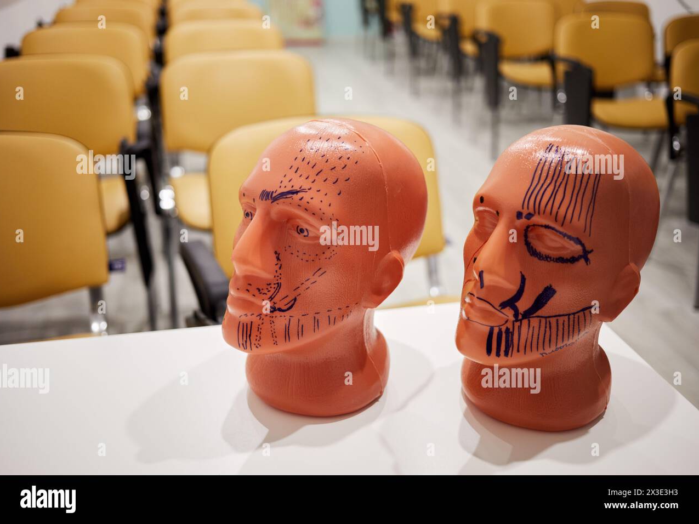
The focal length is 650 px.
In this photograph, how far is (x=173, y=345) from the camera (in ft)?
3.80

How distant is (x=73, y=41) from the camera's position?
2.88 metres

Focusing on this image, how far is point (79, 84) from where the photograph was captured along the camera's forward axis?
2.13 metres

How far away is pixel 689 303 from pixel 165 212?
185cm

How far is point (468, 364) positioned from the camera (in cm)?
97

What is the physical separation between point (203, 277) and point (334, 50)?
23.8ft

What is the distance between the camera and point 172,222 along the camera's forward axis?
2168 millimetres

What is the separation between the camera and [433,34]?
18.6 ft

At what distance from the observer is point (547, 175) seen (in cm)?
79

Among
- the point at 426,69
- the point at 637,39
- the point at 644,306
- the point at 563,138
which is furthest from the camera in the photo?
the point at 426,69

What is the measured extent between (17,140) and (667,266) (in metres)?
2.34

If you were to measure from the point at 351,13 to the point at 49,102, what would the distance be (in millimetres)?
7303

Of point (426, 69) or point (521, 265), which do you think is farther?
point (426, 69)

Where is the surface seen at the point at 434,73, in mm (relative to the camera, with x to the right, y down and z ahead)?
(842, -1865, 6438)

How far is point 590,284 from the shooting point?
81 cm

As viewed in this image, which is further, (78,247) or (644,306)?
(644,306)

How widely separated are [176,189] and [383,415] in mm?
1550

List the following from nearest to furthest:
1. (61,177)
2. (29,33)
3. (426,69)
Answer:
1. (61,177)
2. (29,33)
3. (426,69)

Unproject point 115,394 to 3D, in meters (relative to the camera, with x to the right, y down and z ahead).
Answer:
(-0.37, 0.21, 1.03)

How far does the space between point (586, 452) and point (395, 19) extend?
6.57 m

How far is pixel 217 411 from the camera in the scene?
39.2 inches

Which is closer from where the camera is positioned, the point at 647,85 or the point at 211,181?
the point at 211,181

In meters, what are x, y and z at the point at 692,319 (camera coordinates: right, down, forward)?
(1.17, 0.19, 2.21)
